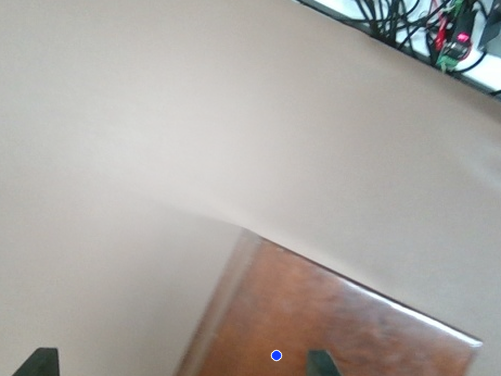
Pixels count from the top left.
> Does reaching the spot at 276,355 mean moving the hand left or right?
Right.
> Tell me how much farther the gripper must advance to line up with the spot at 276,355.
Around 0.262 m.
